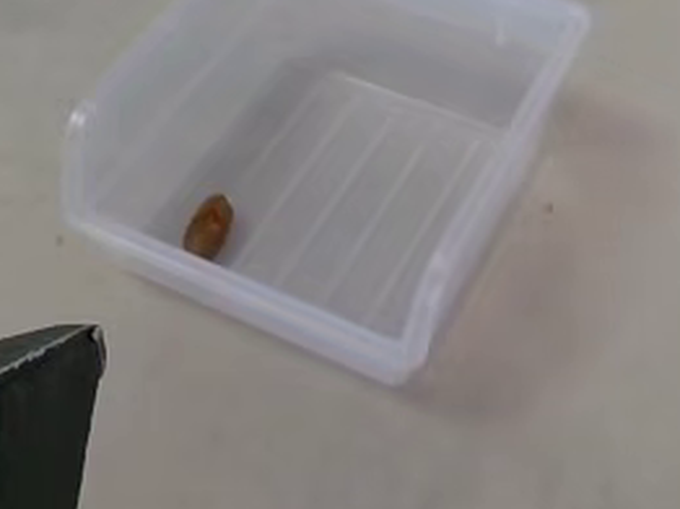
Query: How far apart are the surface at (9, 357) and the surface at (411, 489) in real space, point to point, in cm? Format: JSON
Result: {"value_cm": 16.1}
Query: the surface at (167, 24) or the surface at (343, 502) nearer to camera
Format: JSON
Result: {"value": "surface at (343, 502)"}
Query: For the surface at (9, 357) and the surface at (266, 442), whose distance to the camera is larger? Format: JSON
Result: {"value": "surface at (266, 442)"}
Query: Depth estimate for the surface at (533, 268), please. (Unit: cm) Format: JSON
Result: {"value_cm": 26.7}
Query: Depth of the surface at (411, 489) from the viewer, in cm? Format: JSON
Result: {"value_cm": 23.2}
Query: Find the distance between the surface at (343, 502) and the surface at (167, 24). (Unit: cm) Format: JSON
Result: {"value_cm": 13.8}
